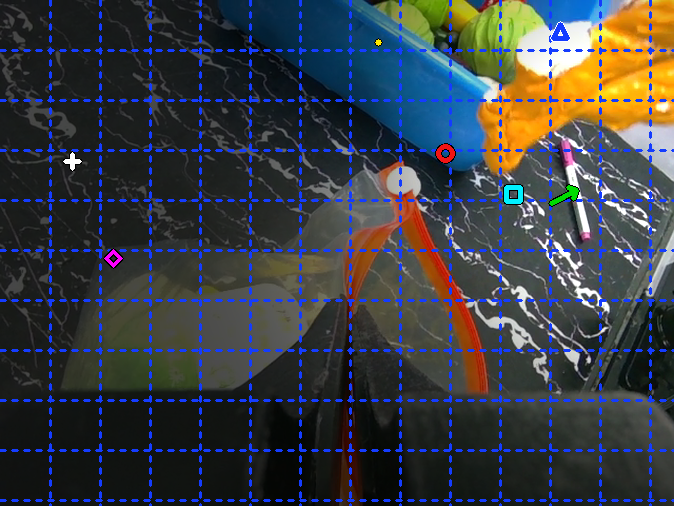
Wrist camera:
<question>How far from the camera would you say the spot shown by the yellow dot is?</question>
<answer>The spot shown by the yellow dot is at a depth of 40.1 centimetres.</answer>
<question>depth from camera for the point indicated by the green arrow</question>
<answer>The point indicated by the green arrow sits 53.5 centimetres from the camera.</answer>
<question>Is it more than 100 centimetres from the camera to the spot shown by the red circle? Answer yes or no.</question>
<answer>no</answer>
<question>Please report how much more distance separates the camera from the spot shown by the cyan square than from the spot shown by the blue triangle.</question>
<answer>Relative to the camera, the spot shown by the cyan square is deeper than the spot shown by the blue triangle by 37.5 centimetres.</answer>
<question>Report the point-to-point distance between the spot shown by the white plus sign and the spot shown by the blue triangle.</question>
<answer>As the crow flies, the spot shown by the white plus sign to the spot shown by the blue triangle is 38.5 centimetres.</answer>
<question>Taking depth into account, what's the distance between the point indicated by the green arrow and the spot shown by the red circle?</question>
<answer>In the real scene, the point indicated by the green arrow and the spot shown by the red circle are separated by 18.5 centimetres, point to point.</answer>
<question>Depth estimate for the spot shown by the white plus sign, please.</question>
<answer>Looking through the camera, the spot shown by the white plus sign is about 38.9 centimetres away.</answer>
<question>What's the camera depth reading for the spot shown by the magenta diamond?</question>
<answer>The photo places the spot shown by the magenta diamond at a depth of 36.1 centimetres.</answer>
